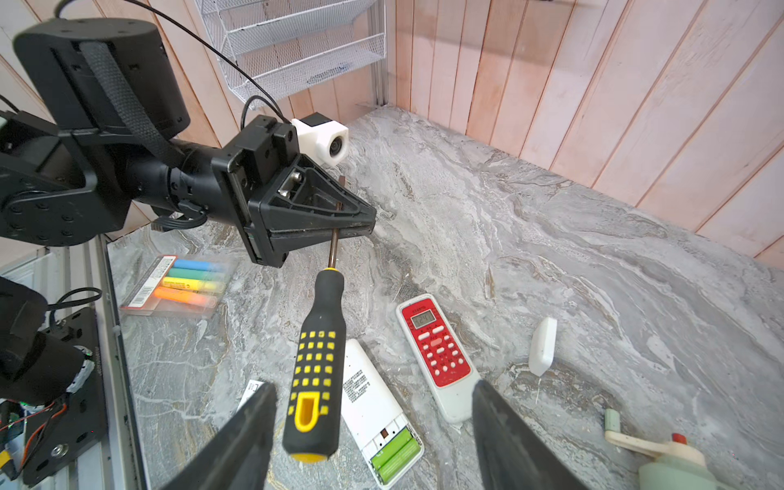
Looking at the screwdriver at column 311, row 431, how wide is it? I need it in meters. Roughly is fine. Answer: About 0.02 m
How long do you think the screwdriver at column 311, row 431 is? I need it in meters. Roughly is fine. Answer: About 0.13 m
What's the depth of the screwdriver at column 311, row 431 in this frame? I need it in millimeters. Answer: About 103 mm
